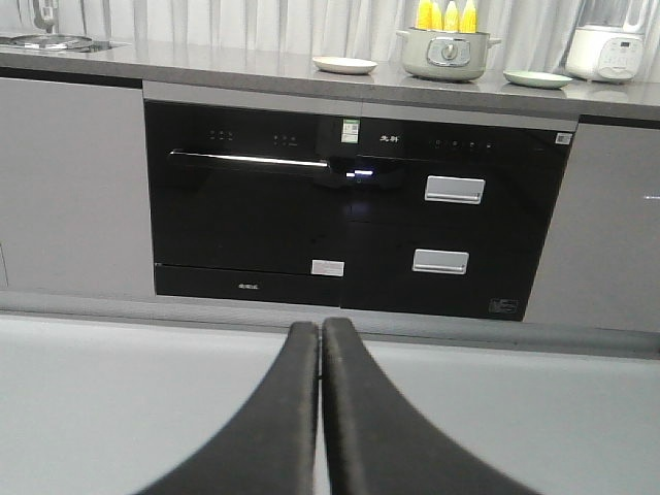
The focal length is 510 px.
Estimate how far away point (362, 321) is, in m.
1.680
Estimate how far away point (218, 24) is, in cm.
189.5
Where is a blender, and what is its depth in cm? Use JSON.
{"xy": [605, 52], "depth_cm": 170.1}
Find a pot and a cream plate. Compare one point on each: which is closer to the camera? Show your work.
Pot: pixel (446, 56), depth ~ 141.6 cm
Cream plate: pixel (335, 62), depth ~ 157.3 cm
Comparison: 141.6 < 157.3
Closer to the camera: pot
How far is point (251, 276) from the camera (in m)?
1.603
